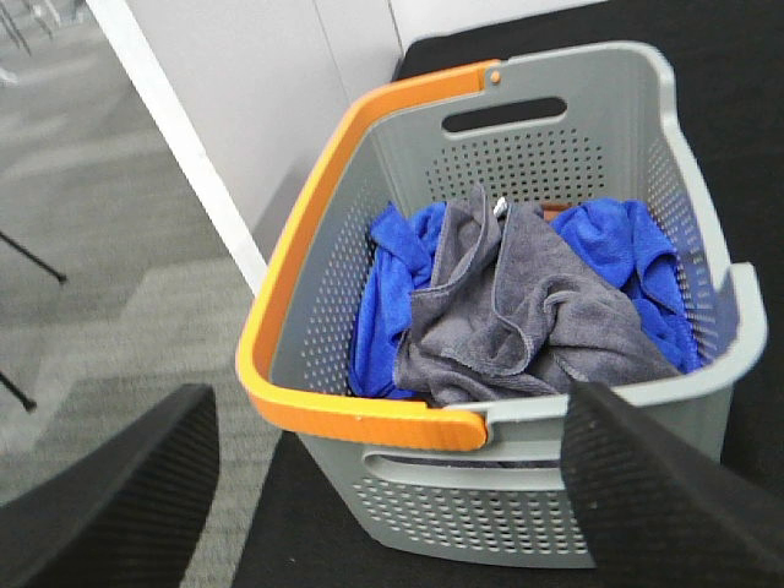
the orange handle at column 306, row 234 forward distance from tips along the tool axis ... 12.4 inches
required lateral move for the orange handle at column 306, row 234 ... left
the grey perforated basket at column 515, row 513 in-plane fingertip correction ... right 2.8 inches and down 6.7 inches
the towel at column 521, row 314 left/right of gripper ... right
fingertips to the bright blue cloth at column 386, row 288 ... 15.0 inches
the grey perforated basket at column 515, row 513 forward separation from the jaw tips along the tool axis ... 6.3 inches
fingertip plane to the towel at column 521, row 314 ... 10.2 inches
